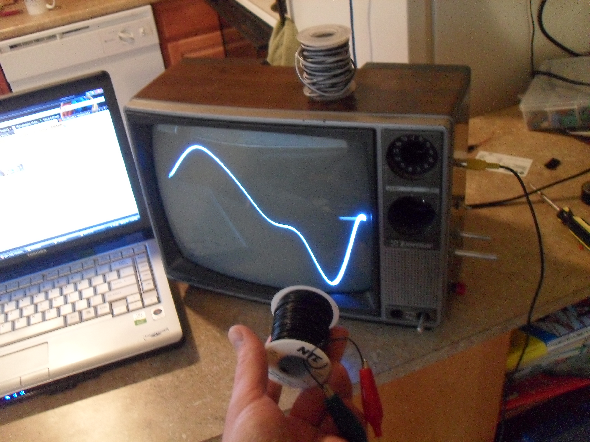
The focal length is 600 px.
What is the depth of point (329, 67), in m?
0.637
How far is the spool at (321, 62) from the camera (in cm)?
66.8
